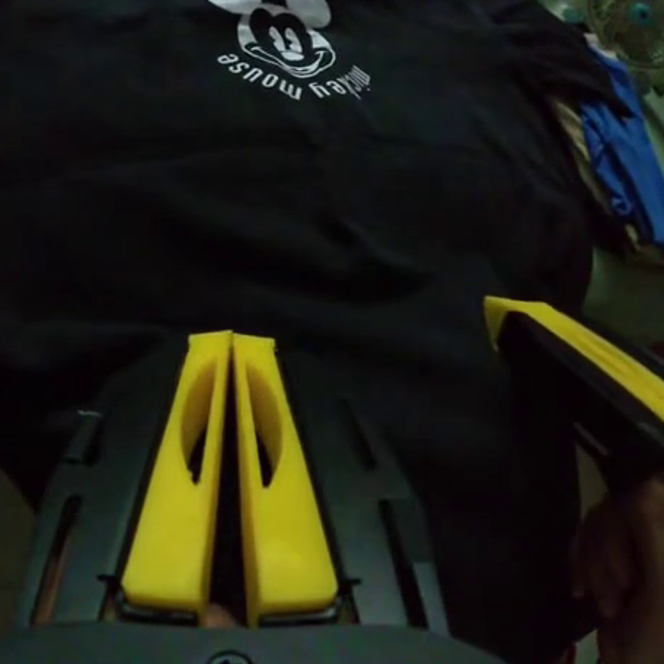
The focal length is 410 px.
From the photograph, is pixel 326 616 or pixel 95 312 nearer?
pixel 326 616

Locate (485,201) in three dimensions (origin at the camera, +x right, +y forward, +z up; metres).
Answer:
(0.109, 0.275, 0.090)

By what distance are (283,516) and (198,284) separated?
13.6 cm

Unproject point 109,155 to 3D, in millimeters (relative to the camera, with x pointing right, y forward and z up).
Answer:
(-109, 178, 94)

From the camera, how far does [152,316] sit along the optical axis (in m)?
0.172

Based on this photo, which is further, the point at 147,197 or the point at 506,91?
the point at 506,91

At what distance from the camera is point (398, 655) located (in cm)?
4.8

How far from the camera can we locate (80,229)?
16.5cm

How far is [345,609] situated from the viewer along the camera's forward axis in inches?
2.43

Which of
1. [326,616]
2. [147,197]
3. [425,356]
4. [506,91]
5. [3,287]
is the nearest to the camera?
[326,616]

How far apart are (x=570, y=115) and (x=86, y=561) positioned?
1.497 ft

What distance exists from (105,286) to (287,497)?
0.141 meters

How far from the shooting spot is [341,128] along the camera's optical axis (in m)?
0.240

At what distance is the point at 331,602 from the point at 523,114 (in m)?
0.406

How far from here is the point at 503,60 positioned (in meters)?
0.343

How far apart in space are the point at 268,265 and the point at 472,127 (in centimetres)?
21.3

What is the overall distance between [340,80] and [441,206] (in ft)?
0.362

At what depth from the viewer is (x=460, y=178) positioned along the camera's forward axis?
10.62 inches

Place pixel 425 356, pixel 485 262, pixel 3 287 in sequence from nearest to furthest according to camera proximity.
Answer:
pixel 3 287
pixel 425 356
pixel 485 262

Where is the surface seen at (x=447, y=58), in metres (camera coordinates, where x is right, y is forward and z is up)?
(0.112, 0.315, 0.236)

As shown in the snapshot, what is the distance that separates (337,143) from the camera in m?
0.235

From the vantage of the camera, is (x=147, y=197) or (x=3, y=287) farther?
(x=147, y=197)

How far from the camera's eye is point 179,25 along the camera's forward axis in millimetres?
218
